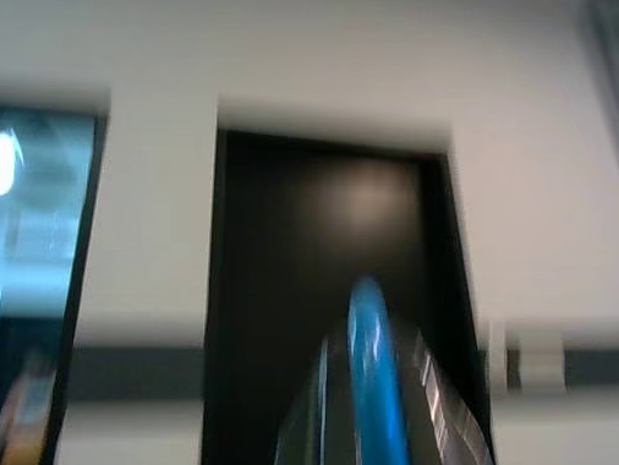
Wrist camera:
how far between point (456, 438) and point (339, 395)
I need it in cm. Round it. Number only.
2

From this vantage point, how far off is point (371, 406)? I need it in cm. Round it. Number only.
7

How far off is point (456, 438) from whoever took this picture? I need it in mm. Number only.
77

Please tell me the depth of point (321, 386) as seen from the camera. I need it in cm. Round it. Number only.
8

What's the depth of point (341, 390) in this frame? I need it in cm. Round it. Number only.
8

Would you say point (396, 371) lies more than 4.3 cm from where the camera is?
yes

